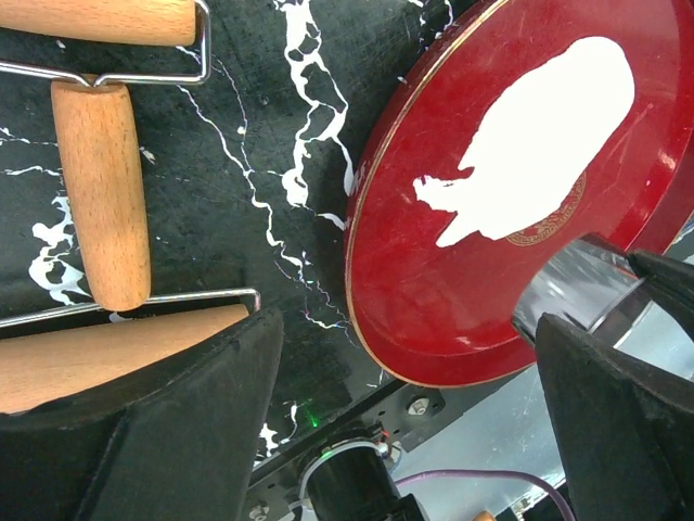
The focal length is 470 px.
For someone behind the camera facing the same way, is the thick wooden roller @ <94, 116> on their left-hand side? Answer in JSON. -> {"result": "yes"}
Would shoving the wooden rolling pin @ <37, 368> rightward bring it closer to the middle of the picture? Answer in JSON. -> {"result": "yes"}
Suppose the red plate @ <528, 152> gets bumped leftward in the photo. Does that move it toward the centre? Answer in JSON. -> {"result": "yes"}
